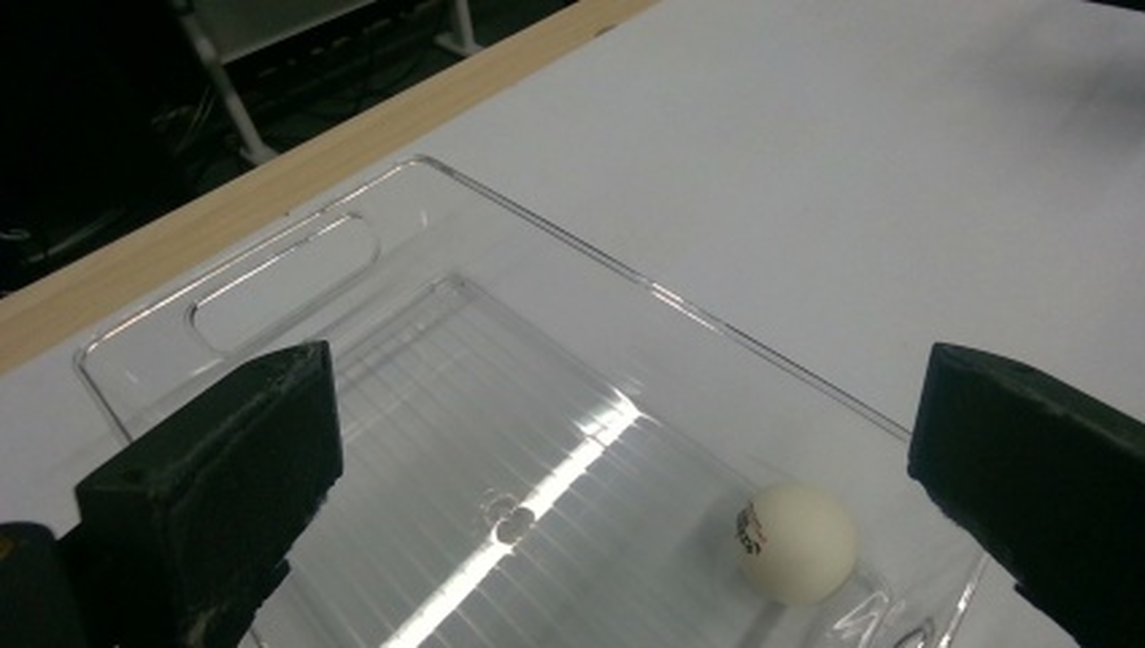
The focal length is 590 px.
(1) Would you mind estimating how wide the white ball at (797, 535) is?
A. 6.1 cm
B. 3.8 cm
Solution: B
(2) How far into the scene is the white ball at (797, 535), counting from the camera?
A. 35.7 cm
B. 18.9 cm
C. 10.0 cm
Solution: B
